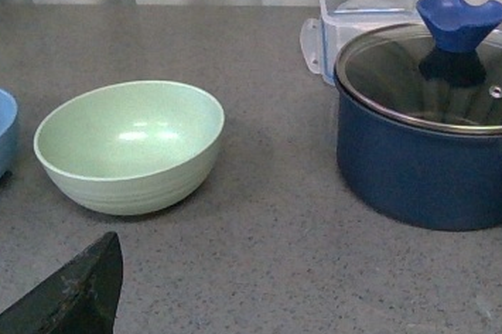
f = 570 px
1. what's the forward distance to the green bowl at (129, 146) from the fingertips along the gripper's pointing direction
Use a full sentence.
Only counting the approach direction, the green bowl at (129, 146) is forward of the fingertip plane by 0.313m.
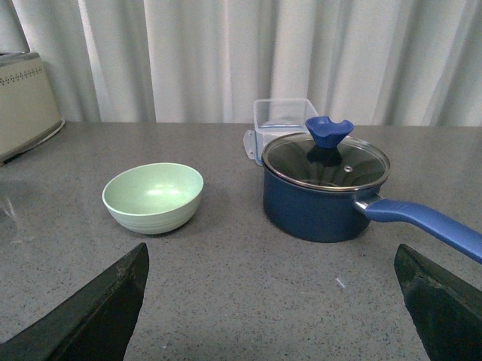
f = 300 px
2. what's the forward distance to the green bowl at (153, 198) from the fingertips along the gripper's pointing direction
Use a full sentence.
Only counting the approach direction, the green bowl at (153, 198) is forward of the fingertip plane by 0.313m.
